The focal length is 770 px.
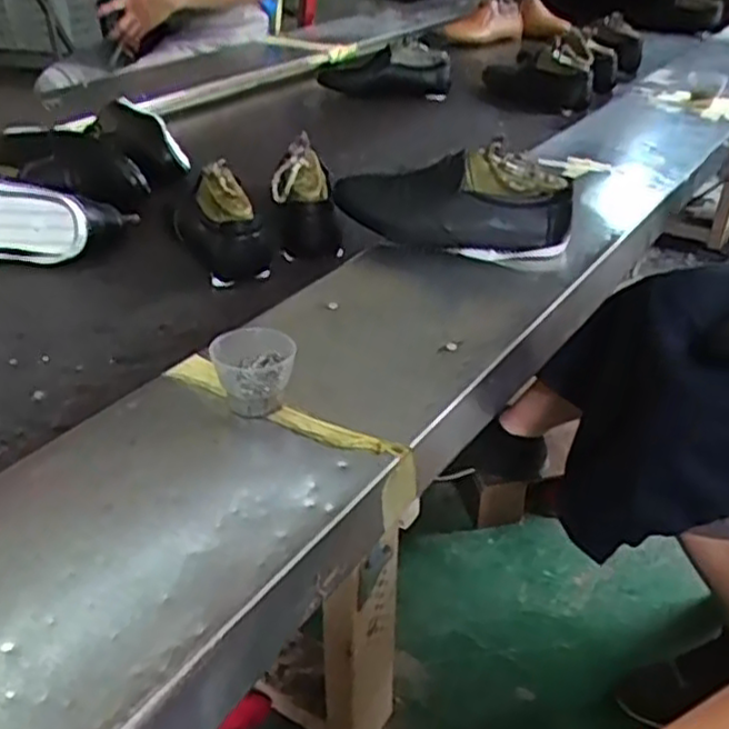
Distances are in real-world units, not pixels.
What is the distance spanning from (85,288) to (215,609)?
0.533 m

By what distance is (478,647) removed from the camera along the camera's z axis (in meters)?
1.218

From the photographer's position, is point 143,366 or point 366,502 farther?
point 143,366

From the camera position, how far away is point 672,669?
1.146 meters

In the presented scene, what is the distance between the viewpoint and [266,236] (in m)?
0.899

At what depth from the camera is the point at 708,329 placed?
3.180 feet

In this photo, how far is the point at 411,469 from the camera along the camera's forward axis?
1.873 feet

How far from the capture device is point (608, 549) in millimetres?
1064

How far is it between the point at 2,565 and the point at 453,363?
1.259ft

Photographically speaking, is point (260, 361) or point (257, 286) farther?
point (257, 286)

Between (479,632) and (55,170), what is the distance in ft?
3.104

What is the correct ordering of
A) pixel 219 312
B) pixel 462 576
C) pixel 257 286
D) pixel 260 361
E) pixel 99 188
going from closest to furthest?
pixel 260 361 → pixel 219 312 → pixel 257 286 → pixel 99 188 → pixel 462 576

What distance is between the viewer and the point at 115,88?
1879mm

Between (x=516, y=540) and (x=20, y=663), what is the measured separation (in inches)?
44.93

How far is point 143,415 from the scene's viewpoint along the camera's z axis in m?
0.585

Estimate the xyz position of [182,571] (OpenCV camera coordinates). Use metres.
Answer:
(-0.111, 0.126, 0.471)

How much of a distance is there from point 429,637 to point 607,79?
3.801 ft

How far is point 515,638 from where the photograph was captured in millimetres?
1232

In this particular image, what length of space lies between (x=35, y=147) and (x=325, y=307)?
1.946 feet

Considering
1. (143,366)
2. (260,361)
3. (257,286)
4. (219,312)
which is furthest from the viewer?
(257,286)

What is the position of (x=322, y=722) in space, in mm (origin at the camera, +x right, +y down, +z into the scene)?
(-55, 475, 1027)

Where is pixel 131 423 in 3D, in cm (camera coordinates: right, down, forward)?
(-17.3, 4.4, 57.5)

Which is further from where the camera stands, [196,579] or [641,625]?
[641,625]
